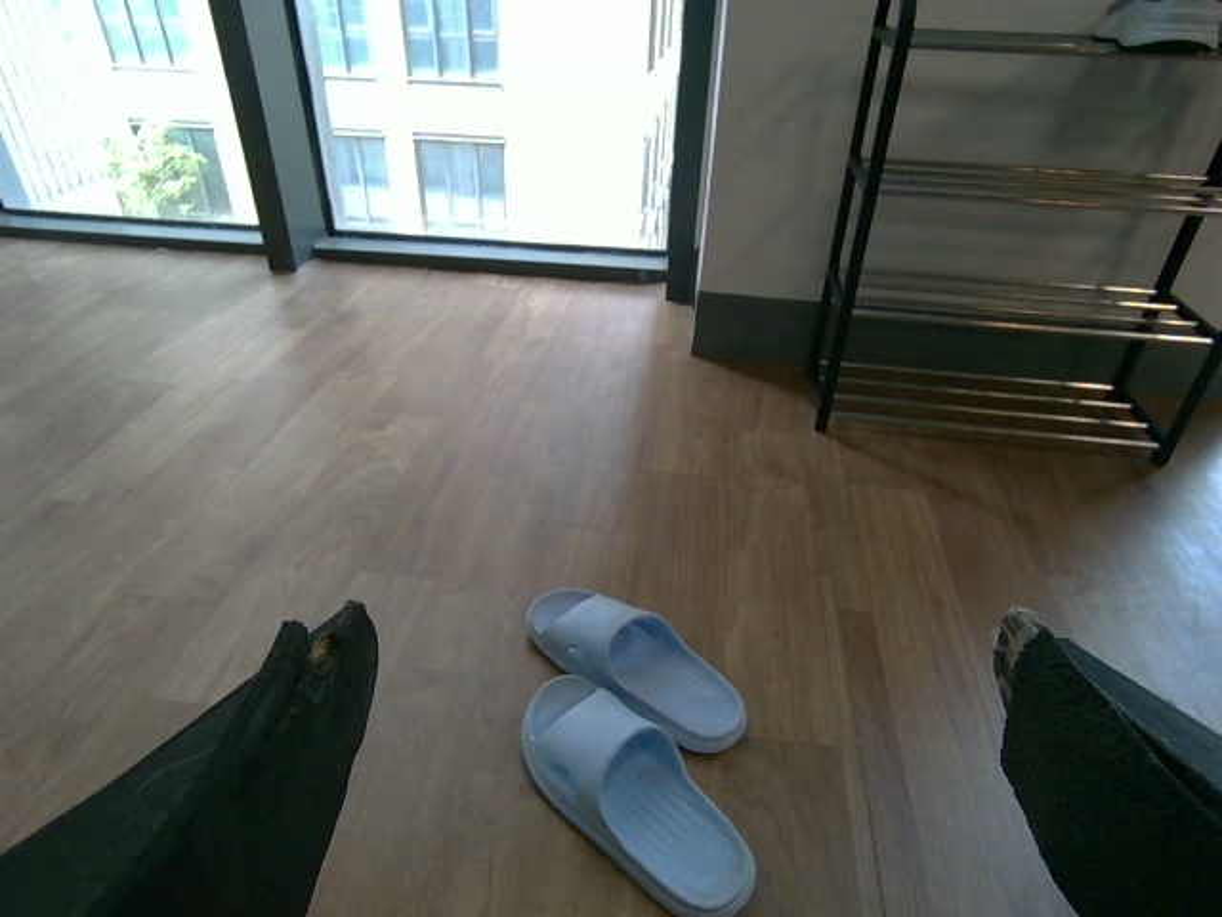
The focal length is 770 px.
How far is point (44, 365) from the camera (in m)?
1.222
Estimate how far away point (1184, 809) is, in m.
0.069
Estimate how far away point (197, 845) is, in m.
0.063
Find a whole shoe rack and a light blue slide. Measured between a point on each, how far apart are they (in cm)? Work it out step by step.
Whole shoe rack: at (1093, 411), depth ~ 112.9 cm
Light blue slide: at (604, 765), depth ~ 57.7 cm
Gap in the image plane ~ 78.9 cm
Depth gap = 112.9 - 57.7 = 55.2 cm
Distance = sqrt(gap in the image plane**2 + depth gap**2) = sqrt(78.9**2 + 55.2**2) = 96.3 cm
